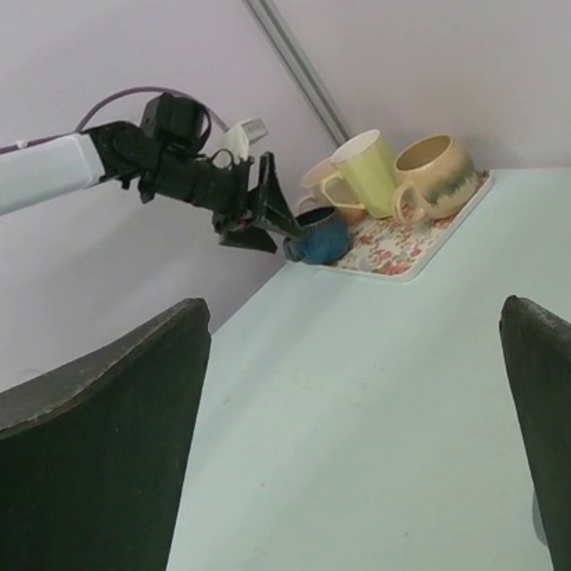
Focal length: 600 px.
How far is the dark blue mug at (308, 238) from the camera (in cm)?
86.4
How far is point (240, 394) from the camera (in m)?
0.724
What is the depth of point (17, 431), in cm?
6.8
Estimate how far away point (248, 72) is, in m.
0.964
